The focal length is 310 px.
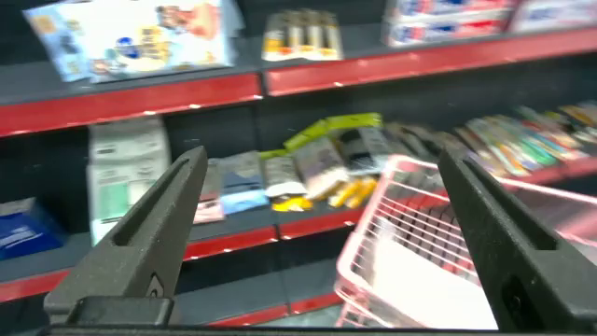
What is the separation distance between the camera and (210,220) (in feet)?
2.582

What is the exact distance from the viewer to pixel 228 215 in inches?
31.72

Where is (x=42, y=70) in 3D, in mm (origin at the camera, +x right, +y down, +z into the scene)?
(-453, -176, 541)

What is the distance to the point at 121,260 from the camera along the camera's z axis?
73 millimetres

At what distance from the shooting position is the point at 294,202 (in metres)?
0.813

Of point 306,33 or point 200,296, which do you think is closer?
point 306,33

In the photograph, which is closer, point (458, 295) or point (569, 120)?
point (458, 295)

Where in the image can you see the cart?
[420, 252]

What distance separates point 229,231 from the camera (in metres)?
0.777

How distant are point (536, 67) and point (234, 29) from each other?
0.966 m

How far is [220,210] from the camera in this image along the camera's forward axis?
2.575ft

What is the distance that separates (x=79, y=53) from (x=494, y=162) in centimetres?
99.9

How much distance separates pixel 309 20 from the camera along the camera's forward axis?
0.614 metres

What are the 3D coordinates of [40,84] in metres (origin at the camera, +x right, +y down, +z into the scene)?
(-0.418, -0.139, 0.496)

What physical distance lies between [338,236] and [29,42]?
39.19 inches

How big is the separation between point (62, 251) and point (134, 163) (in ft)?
0.890

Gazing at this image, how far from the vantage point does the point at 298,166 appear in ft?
2.900

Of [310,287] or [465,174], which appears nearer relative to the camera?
[465,174]
